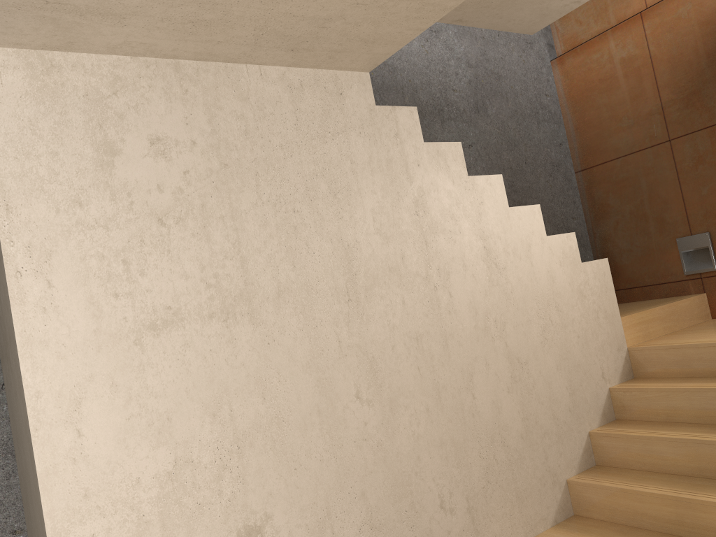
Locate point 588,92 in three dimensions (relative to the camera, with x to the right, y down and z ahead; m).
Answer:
(1.77, -1.35, 4.76)

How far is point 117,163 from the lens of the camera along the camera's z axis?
2203 millimetres

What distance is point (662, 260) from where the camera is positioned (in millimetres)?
4442

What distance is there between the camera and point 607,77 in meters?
4.62

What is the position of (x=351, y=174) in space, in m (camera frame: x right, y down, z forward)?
(-0.03, -0.42, 2.76)

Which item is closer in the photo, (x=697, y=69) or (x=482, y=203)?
(x=482, y=203)

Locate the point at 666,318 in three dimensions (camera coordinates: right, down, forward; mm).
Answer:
(1948, 316, 3913)

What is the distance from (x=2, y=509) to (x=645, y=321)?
11.5 ft

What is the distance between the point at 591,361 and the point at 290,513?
1946 mm

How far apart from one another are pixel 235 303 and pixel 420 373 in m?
0.92

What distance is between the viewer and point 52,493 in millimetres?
1934

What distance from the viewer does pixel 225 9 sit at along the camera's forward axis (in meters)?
2.09

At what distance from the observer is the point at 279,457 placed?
236 centimetres

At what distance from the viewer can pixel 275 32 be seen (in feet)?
7.63

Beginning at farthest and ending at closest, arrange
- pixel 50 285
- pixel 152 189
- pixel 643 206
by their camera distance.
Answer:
pixel 643 206 → pixel 152 189 → pixel 50 285

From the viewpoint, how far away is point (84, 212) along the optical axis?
212cm

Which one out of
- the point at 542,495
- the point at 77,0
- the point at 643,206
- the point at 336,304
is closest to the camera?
the point at 77,0

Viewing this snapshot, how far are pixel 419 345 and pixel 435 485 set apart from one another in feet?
2.02

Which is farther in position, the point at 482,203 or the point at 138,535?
the point at 482,203

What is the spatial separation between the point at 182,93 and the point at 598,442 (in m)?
2.69

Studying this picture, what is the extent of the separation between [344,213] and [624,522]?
197 cm

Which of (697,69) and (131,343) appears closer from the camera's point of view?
(131,343)

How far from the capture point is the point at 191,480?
2.17m
